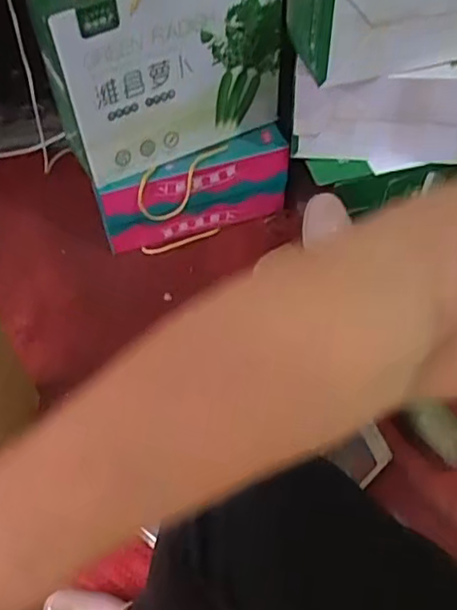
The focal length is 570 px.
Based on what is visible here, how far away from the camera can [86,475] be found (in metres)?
0.18

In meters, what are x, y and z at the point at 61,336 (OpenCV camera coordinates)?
(-0.296, 0.059, 0.999)

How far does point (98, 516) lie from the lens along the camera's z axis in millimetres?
181

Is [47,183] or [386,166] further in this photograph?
[47,183]

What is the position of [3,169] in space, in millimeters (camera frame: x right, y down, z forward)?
(-443, -258, 1164)

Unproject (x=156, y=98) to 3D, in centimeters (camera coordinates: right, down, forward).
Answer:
(-11.2, -30.9, 94.4)

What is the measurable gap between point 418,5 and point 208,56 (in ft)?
0.99

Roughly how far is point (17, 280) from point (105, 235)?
0.589ft

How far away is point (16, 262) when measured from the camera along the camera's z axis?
3.468ft

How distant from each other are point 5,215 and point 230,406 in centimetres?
104.1

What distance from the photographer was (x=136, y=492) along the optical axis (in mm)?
184

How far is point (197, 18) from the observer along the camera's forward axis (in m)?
0.91

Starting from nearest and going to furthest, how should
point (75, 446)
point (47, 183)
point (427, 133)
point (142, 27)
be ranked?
point (75, 446) < point (142, 27) < point (427, 133) < point (47, 183)

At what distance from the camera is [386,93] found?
3.014 feet

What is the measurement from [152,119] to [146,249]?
23.0cm

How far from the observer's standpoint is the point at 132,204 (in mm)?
1007

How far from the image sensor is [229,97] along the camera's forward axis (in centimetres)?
101.1

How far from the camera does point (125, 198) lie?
3.267 feet

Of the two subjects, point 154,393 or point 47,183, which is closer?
point 154,393

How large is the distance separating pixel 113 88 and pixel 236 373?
80.4 centimetres

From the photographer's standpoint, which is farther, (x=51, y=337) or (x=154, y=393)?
(x=51, y=337)

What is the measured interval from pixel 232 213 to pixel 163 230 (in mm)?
130

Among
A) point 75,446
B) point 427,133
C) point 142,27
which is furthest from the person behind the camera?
point 427,133
